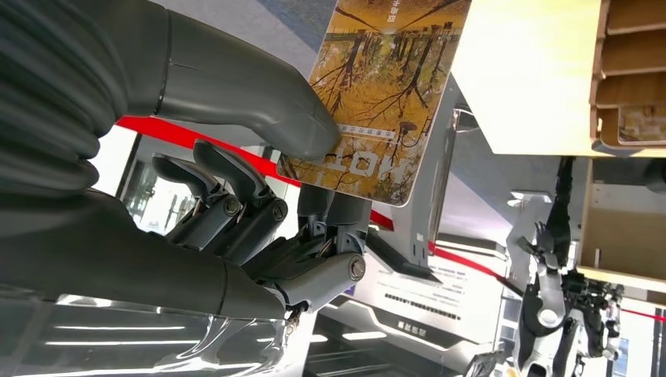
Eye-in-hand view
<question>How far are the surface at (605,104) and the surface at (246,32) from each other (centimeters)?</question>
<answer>roughly 187.3 centimeters</answer>
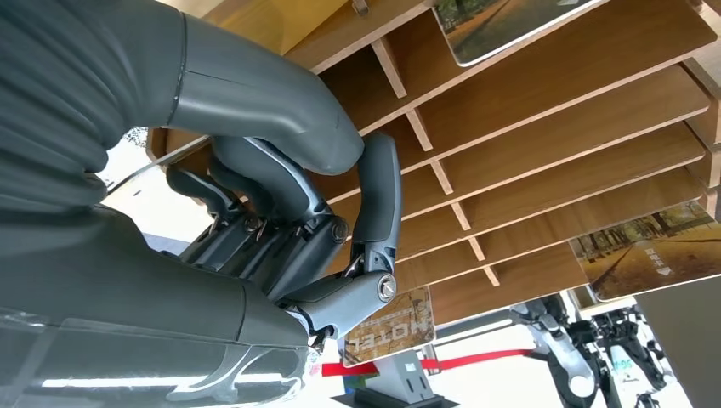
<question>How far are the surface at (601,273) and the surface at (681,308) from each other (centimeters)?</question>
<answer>roughly 14.3 centimeters</answer>
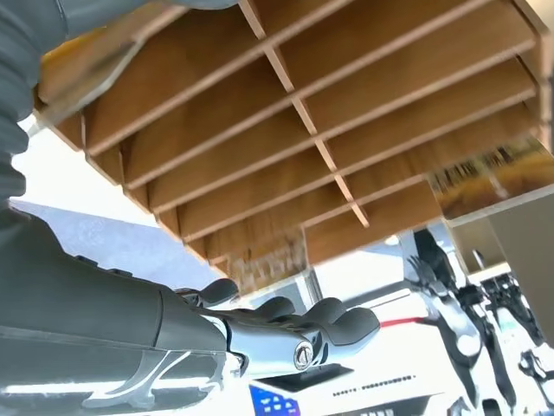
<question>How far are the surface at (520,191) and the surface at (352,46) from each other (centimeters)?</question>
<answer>roughly 10.5 centimeters</answer>
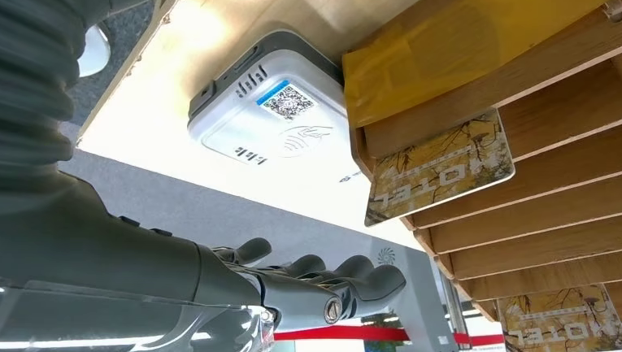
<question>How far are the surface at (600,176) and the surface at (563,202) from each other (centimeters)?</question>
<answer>roughly 2.6 centimeters</answer>
